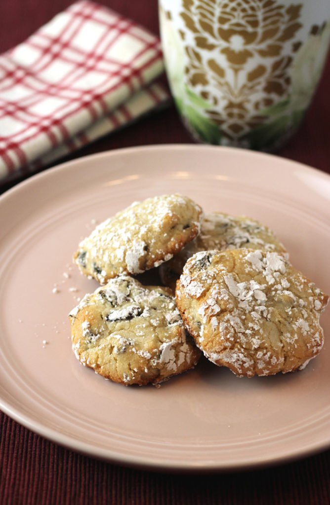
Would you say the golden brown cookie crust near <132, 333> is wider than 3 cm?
Yep.
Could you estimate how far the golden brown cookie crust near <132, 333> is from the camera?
38.0 cm.
